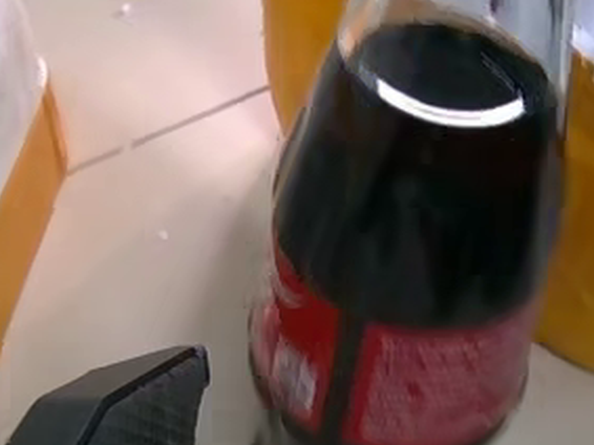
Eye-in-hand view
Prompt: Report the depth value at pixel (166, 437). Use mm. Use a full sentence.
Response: Pixel (166, 437) appears at a camera distance of 92 millimetres.

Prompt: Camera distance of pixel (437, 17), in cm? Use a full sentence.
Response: The z-distance from the camera to pixel (437, 17) is 11.8 centimetres.

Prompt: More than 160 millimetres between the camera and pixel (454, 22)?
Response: No.

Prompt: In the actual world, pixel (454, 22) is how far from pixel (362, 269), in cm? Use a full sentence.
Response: A string stretched from pixel (454, 22) to pixel (362, 269) would measure 3.8 centimetres.

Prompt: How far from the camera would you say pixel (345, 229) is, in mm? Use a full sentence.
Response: Seen from the camera, pixel (345, 229) lies at a depth of 126 millimetres.

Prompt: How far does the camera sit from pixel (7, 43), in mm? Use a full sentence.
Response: Seen from the camera, pixel (7, 43) lies at a depth of 231 millimetres.

